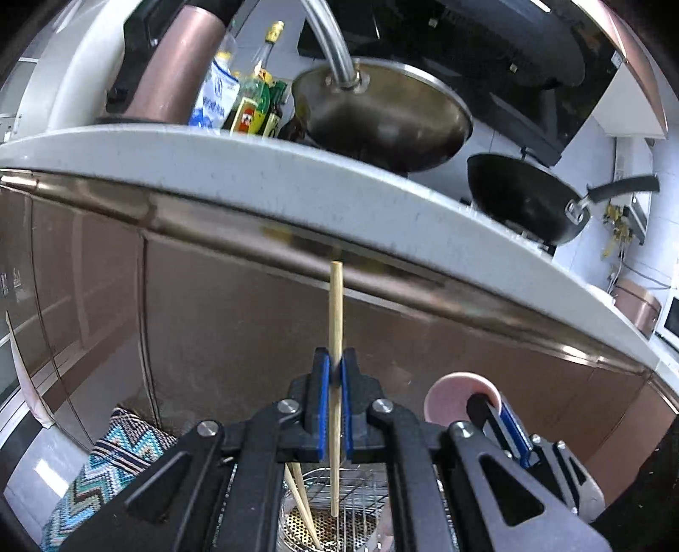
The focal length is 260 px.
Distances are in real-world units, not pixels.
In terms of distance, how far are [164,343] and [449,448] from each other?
0.23 metres

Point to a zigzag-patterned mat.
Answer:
[114,463]

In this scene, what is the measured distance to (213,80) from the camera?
0.29 meters

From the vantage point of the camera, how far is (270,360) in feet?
0.65

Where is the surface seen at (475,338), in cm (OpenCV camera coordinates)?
(11.5, 4.4, 19.0)

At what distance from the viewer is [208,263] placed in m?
0.17

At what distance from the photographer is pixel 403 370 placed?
201 millimetres

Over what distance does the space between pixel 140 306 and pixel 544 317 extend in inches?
14.43

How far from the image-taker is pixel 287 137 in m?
0.57

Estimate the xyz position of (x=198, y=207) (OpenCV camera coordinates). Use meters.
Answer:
(-0.094, -0.053, 0.155)

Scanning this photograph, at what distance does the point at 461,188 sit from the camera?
68.0cm

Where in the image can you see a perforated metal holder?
(343,528)

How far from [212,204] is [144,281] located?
0.10 metres

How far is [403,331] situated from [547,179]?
0.40 meters

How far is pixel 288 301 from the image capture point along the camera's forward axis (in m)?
0.18

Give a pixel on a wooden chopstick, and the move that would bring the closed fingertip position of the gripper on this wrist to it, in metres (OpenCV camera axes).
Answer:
(335, 306), offset (0.000, -0.025, -0.008)

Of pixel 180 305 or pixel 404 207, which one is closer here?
pixel 404 207

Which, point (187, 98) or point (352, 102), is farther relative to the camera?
point (352, 102)

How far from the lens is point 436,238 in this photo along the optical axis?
0.16 m

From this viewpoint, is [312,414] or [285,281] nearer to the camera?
[312,414]
